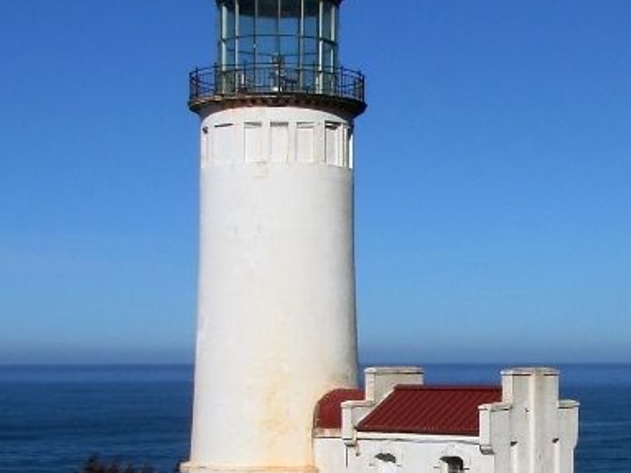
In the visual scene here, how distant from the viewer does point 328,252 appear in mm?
25879

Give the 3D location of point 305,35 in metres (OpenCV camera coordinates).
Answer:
(-0.16, -3.61, 26.23)

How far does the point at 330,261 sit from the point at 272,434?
328cm

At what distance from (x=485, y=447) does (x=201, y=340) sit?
5.74 meters

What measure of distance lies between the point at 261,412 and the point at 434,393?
10.3 feet

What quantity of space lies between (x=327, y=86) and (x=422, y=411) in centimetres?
607

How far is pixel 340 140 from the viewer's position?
26120 mm

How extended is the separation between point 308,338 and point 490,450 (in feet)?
13.1

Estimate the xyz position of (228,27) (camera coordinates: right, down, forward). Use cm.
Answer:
(-155, -376, 2645)

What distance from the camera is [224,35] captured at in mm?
26426

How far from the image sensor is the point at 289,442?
25858 millimetres

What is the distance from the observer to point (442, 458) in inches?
966

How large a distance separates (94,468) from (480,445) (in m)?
22.4

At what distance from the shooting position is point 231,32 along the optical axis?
2642 cm

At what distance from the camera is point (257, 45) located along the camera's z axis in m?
26.3

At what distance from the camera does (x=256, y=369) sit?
2570 centimetres

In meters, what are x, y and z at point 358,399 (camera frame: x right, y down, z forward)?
(0.77, 2.94, 25.82)

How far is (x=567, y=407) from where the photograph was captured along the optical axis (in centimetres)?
2635
